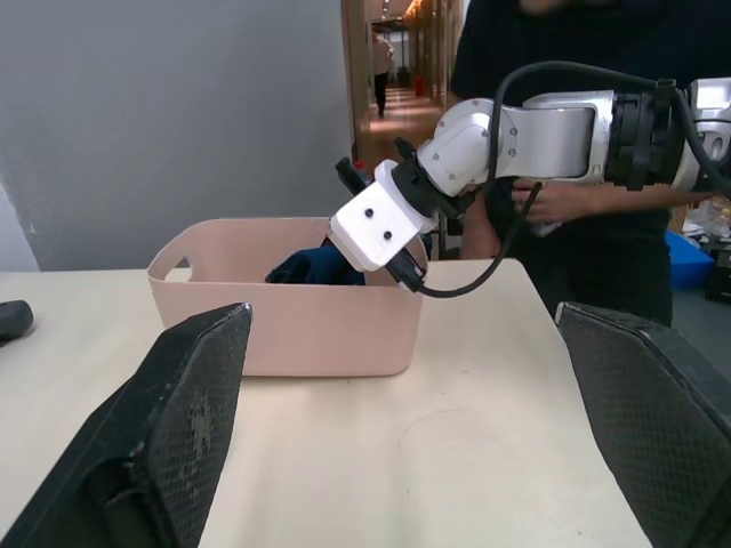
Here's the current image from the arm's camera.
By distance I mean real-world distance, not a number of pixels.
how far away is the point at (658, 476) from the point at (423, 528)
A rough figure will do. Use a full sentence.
The Euclidean distance from the point at (423, 528) to the point at (658, 476) measures 0.24 m.
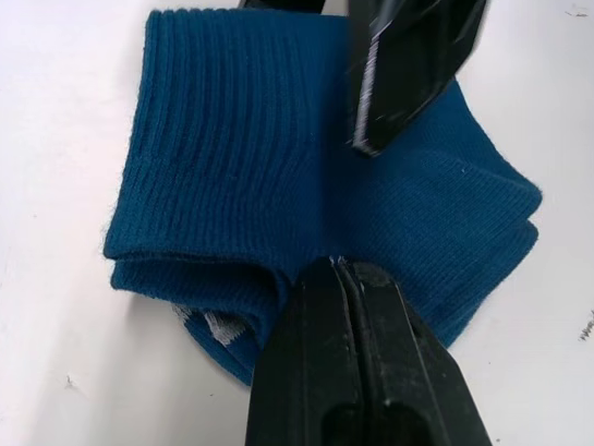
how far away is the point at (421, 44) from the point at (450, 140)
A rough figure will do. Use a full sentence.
The Euclidean distance from the point at (450, 140) to the point at (421, 44) measures 0.04 m.
